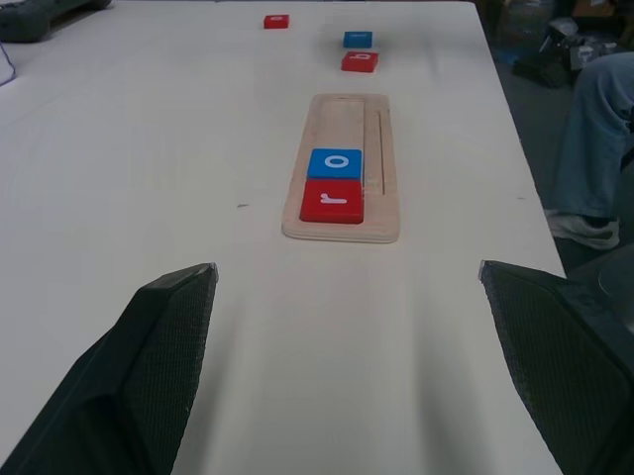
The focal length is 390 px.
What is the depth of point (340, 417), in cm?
12.8
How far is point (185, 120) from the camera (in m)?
0.279
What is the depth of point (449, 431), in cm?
12.4
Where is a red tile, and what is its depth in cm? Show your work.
Position in the image: (331, 200)
Edge pixels: (303, 201), (363, 201)
Span in pixels = 363 - 303 = 60 px
Real span ≈ 3.0 cm
Depth = focal length * real span / span in pixels = 390 * 3.0 / 60 = 19.5 cm
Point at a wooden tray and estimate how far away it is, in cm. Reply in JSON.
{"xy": [342, 121], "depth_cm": 27.1}
